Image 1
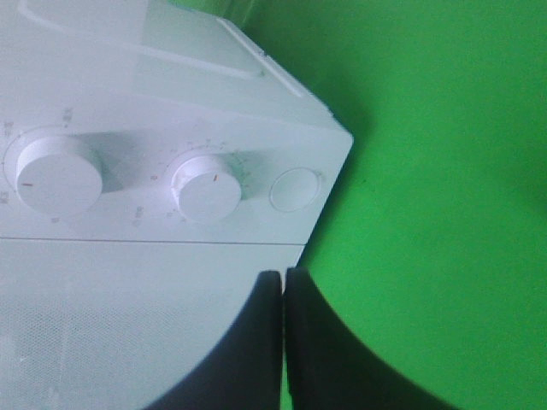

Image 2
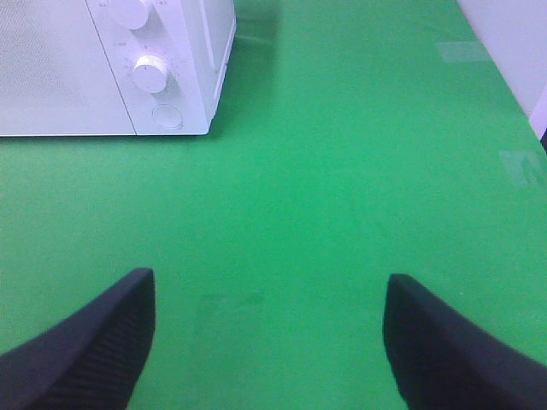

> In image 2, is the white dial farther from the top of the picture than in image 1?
No.
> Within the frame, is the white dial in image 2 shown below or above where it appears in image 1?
Above.
